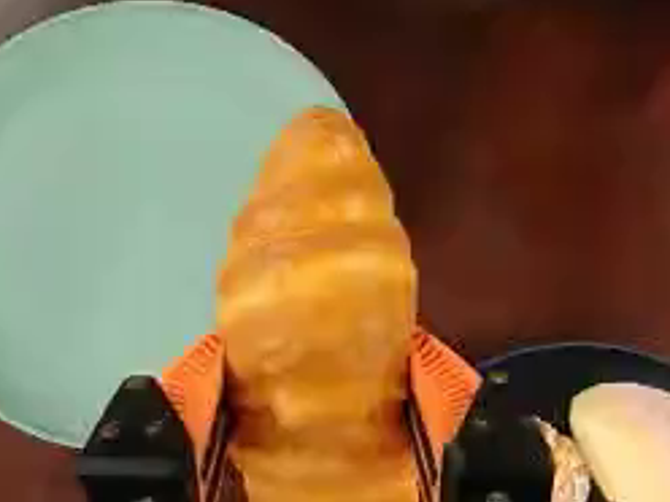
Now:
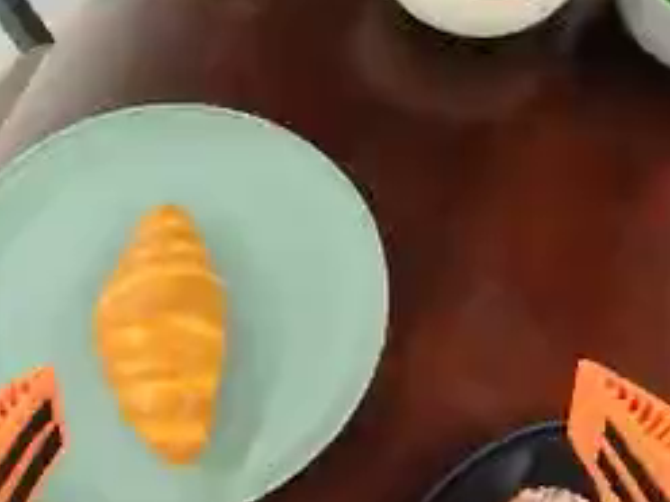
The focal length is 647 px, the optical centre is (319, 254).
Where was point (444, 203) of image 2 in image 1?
[438, 111]
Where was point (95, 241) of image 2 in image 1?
[71, 155]
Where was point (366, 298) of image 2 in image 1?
hidden
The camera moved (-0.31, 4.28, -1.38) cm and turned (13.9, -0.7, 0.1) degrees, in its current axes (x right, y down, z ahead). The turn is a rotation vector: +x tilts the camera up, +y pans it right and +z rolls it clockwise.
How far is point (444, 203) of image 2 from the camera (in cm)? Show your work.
Same point in image 1: (438, 111)
Lens distortion: small
Corrected for the turn = (438, 111) rotated by (-13.9, 0.7, -0.1) degrees = (443, 270)
Parallax in y = 270 - 203 = 67 px
Pixels from centre = 270 - 254 = 16 px
Depth = (focal length * move down - pixels from centre * move ahead) / parallax = (647 * 4.28 - 16 * (-1.38)) / 67 = (2769.16 - (-22.08)) / 67 = 2791.24 / 67 = 41.7 cm
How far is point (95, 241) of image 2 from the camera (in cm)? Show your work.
Same point in image 1: (71, 155)
Lens distortion: small
Corrected for the turn = (71, 155) rotated by (-13.9, 0.7, -0.1) degrees = (82, 313)
Parallax in y = 313 - 241 = 72 px
Pixels from centre = 313 - 254 = 59 px
Depth = (focal length * move down - pixels from centre * move ahead) / parallax = (647 * 4.28 - 59 * (-1.38)) / 72 = (2769.16 - (-81.42)) / 72 = 2850.58 / 72 = 39.6 cm
